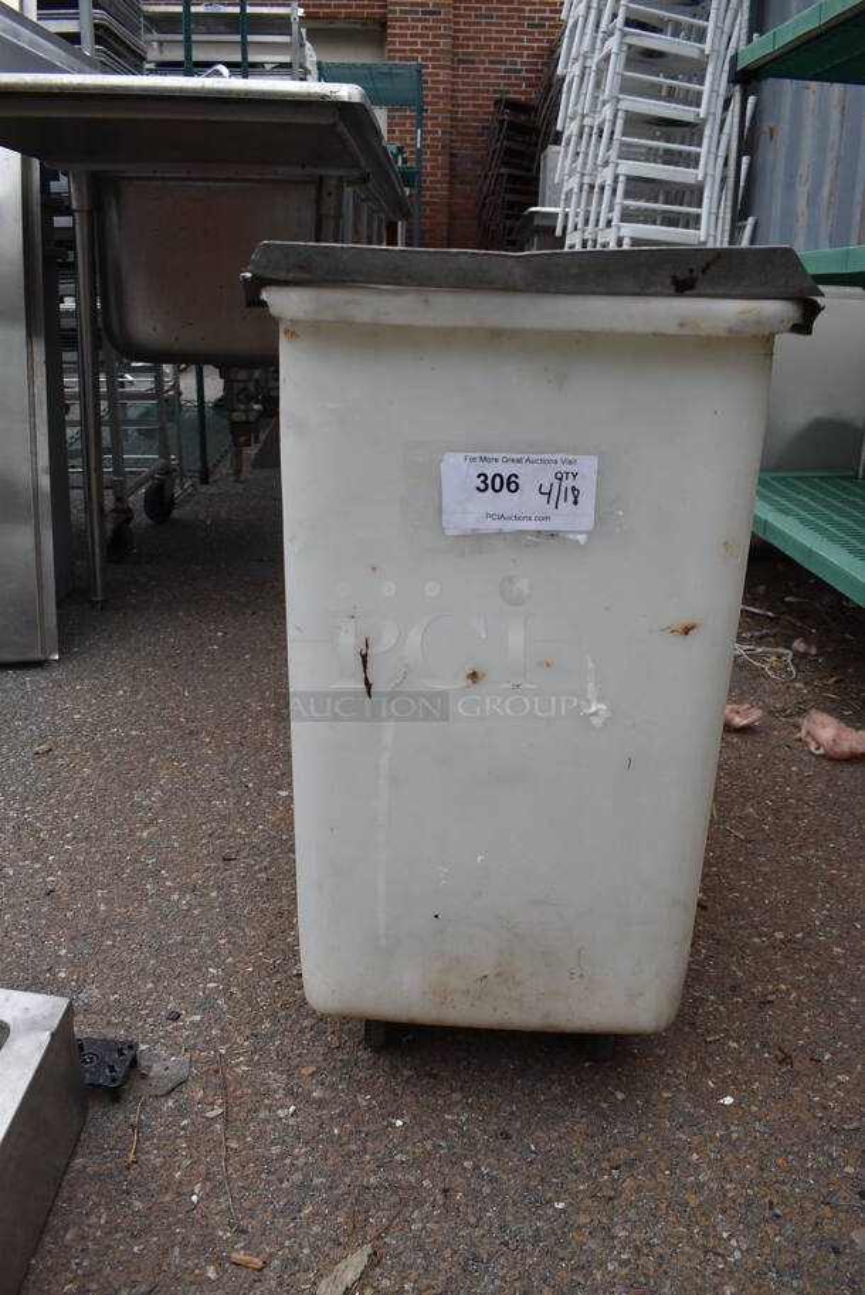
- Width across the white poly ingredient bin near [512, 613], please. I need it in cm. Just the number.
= 36.6
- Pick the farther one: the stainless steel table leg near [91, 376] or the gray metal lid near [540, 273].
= stainless steel table leg
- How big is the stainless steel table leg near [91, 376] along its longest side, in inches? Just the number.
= 25.2
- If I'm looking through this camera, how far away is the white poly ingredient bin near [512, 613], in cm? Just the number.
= 132.1
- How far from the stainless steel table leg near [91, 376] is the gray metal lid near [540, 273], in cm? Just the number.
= 127.7
